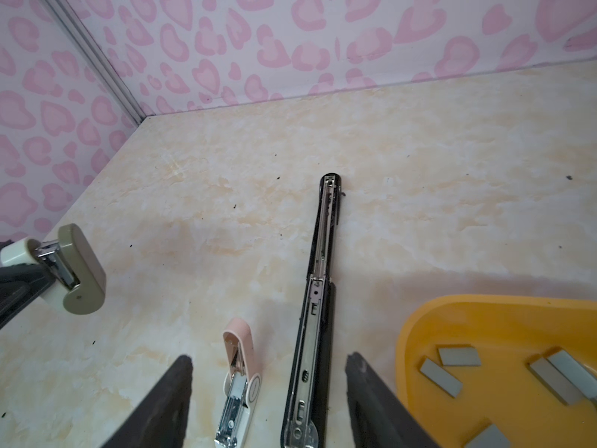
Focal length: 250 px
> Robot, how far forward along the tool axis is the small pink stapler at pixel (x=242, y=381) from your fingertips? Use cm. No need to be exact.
9 cm.
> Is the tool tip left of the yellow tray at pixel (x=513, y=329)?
Yes.
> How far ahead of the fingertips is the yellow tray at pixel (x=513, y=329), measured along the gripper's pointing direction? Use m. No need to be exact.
0.07 m.
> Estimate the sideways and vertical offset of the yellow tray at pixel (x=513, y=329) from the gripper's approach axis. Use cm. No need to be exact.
19 cm right, then 6 cm down.
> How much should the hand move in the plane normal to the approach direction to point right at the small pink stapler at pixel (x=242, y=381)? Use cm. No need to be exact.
2 cm left, then 14 cm down.
